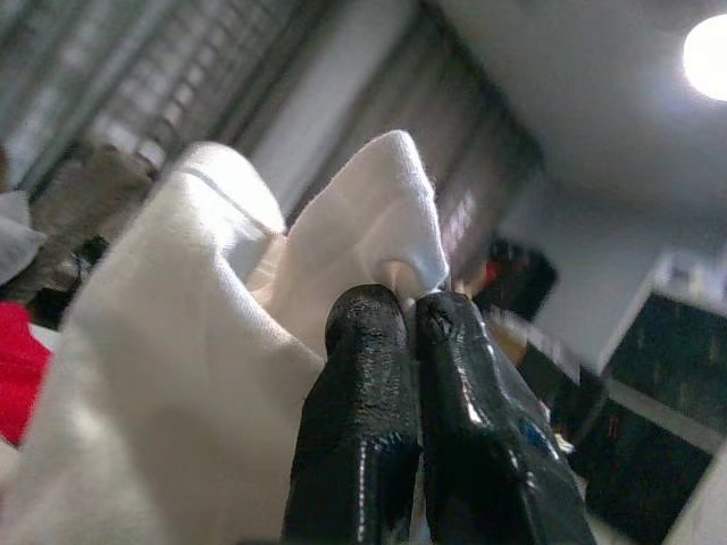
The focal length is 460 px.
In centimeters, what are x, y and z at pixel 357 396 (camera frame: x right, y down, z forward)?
(-0.1, 1.6, 6.2)

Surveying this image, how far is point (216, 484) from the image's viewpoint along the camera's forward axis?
88 mm

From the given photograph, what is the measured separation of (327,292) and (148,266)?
1.63 inches

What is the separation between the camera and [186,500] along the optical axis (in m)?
0.087

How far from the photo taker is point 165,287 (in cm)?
10.1

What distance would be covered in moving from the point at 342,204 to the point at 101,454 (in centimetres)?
7.1

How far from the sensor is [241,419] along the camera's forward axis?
8.9cm

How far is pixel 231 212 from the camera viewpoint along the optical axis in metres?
0.122

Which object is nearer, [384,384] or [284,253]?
[384,384]

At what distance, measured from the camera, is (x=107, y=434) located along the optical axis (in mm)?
91

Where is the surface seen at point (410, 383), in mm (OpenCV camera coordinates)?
(7, 16, 68)

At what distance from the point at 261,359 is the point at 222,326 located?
12 mm

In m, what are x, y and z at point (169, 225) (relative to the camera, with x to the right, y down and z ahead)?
(-0.046, -0.012, 0.108)

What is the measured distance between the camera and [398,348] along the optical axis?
0.071 meters

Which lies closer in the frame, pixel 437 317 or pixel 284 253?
pixel 437 317

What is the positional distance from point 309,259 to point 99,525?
6.6cm

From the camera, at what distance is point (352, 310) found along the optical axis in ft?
0.259

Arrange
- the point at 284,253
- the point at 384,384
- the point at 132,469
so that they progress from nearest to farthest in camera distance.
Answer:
the point at 384,384, the point at 132,469, the point at 284,253

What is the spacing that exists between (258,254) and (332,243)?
0.093 feet

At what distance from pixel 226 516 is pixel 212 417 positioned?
1.8cm

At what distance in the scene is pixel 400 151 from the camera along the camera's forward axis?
97mm

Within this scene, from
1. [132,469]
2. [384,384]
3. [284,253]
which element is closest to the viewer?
[384,384]
